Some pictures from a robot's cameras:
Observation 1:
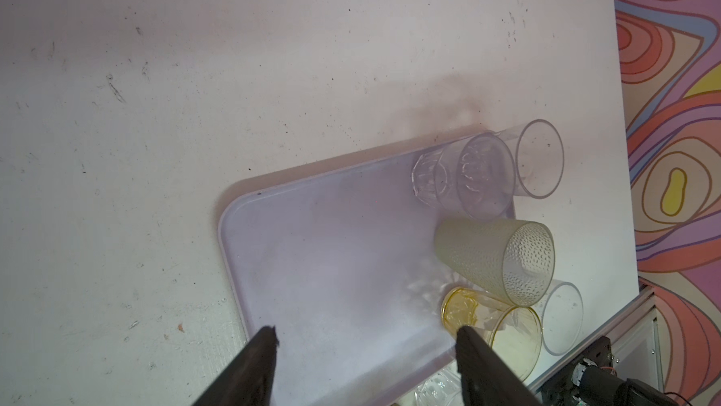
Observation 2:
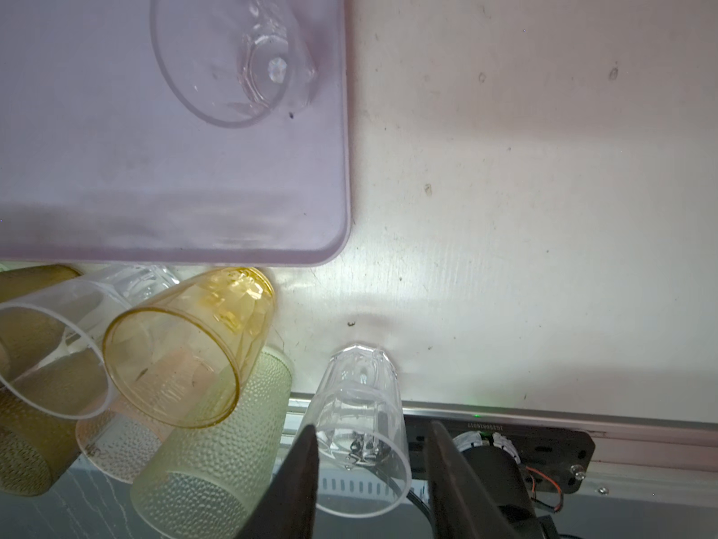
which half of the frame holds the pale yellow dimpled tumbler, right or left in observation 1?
right

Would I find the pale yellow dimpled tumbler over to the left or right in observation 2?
left

